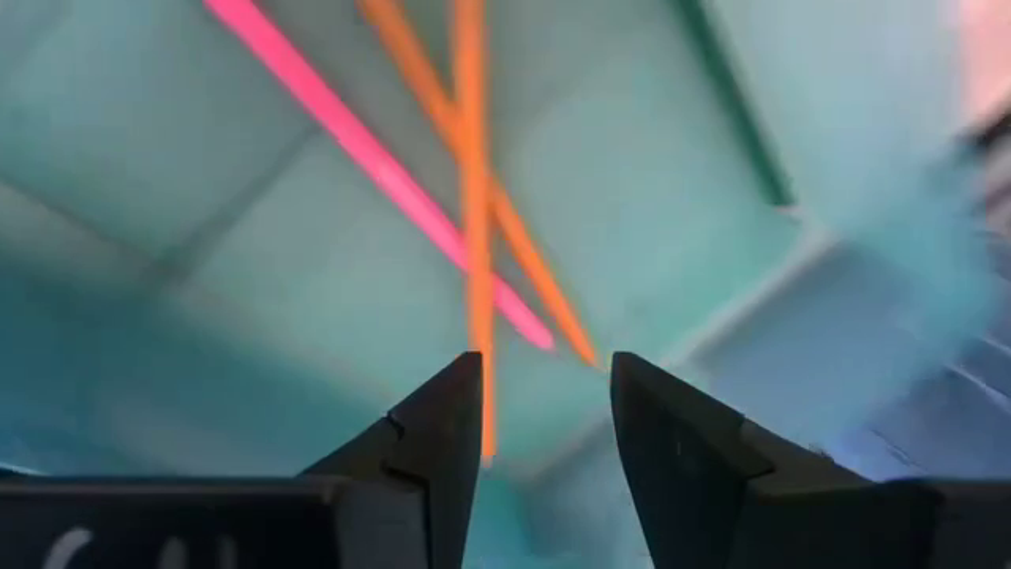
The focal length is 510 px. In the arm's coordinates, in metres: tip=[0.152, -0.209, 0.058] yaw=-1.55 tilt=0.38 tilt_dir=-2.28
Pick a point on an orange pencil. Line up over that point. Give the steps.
Orange pencil: at (528, 258)
Spot straight below the gripper: (476, 226)
Error right in the image ~ 0.018 m
Error up in the image ~ -0.014 m
Image right, in the arm's axes = (cos(yaw), sin(yaw)) = (cos(-1.55), sin(-1.55)) = (0.021, -1.000)
Image up, in the arm's axes = (-sin(yaw), cos(yaw)) = (1.000, 0.021)
Move = error right * image right + error up * image up = 0.018 * (0.021, -1.000) + (-0.014) * (1.000, 0.021) = (-0.014, -0.018) m
Goal = tip + move = (0.152, -0.209) + (-0.014, -0.018) = (0.138, -0.227) m
Distance to move = sqrt((-0.014)**2 + (-0.018)**2) = 0.023 m
Already lined up (within 0.02 m)? 0.023 >= 0.02, so no
